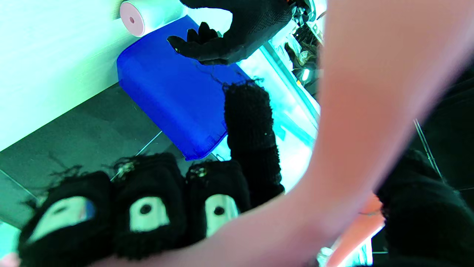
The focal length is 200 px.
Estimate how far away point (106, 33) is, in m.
0.29
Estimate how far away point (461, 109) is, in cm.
248.8
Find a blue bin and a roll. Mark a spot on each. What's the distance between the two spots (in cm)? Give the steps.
Blue bin: pixel (172, 85), depth ≈ 39.6 cm
Roll: pixel (145, 14), depth ≈ 26.3 cm
Offset across the image ≈ 6.1 cm
Depth offset = 39.6 - 26.3 = 13.3 cm
Distance = sqrt(offset across the image^2 + depth offset^2) = sqrt(6.1^2 + 13.3^2) = 14.6 cm
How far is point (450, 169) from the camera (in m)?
2.29
